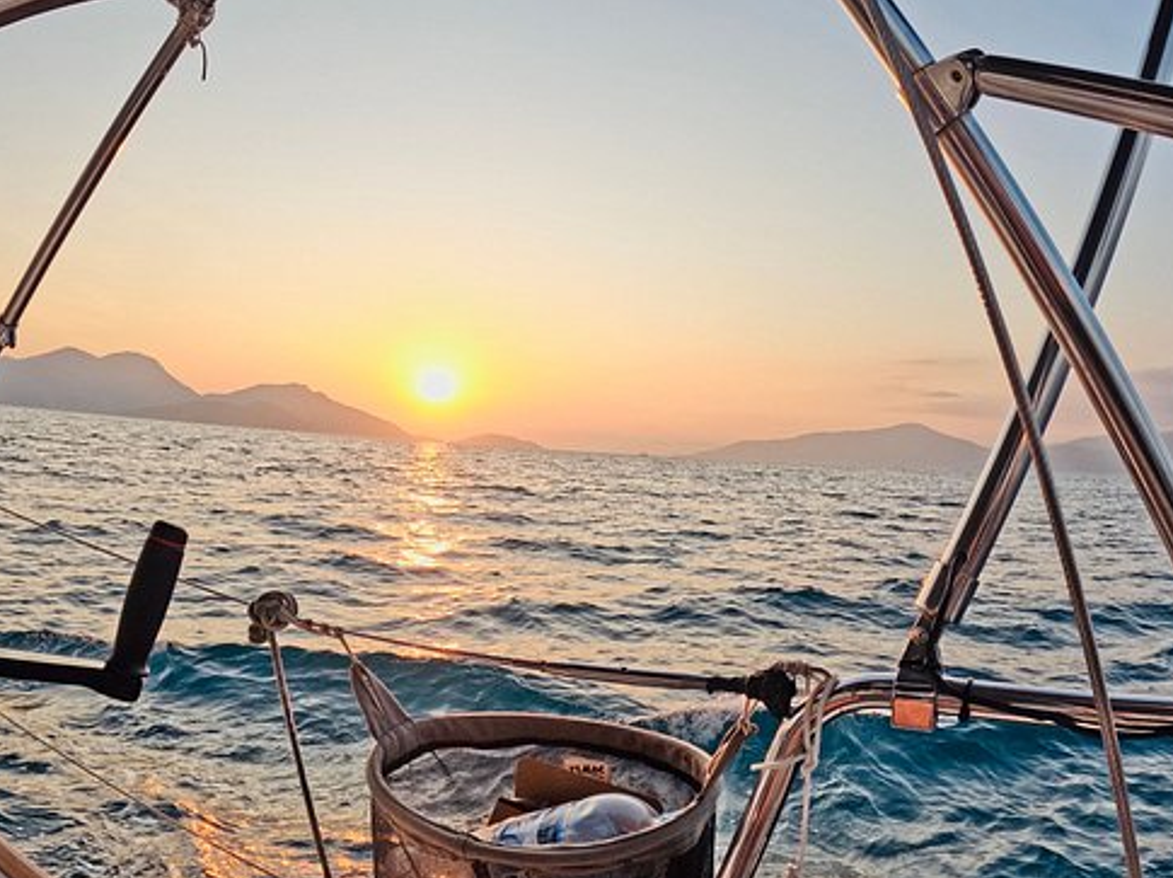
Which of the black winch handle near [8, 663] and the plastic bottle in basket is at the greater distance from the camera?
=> The plastic bottle in basket.
